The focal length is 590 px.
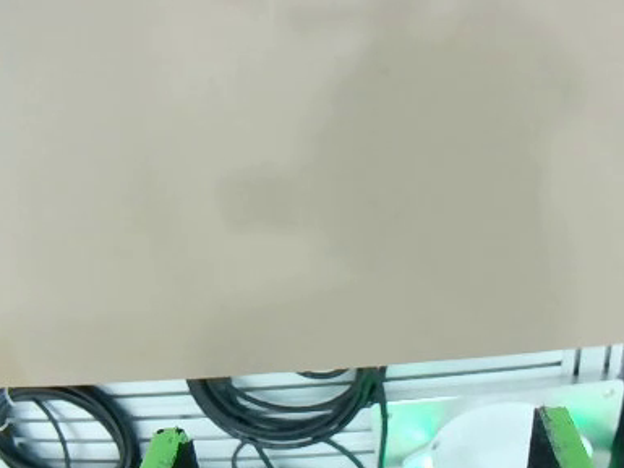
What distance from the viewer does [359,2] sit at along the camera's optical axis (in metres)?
0.254

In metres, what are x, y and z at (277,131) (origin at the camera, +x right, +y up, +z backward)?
(-0.017, 0.049, -0.281)

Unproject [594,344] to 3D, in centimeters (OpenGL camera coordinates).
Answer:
(16.5, -6.2, -31.3)

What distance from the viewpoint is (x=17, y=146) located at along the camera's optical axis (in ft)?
0.968

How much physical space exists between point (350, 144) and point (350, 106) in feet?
0.063

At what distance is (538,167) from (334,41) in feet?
0.382

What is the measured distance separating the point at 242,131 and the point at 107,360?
17.1 centimetres

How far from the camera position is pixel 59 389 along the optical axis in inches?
21.26

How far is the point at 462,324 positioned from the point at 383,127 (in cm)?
11.9

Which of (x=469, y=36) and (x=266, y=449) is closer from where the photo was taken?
(x=469, y=36)

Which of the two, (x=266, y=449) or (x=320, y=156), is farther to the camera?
(x=266, y=449)

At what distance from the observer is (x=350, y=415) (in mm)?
514

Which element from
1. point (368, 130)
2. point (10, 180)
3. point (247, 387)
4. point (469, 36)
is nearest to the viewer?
point (469, 36)

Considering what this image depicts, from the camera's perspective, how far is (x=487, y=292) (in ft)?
1.005

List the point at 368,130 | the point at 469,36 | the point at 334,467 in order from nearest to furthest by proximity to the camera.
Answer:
the point at 469,36
the point at 368,130
the point at 334,467

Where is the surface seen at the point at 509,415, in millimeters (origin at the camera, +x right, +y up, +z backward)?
(177, -161, -488)

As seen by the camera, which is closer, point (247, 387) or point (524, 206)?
point (524, 206)

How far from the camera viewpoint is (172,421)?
0.554 metres

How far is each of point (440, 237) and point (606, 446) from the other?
369 mm

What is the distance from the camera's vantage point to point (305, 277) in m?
0.312

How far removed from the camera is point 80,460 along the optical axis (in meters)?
0.586

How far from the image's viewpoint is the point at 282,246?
0.306 meters

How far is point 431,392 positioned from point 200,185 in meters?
0.314
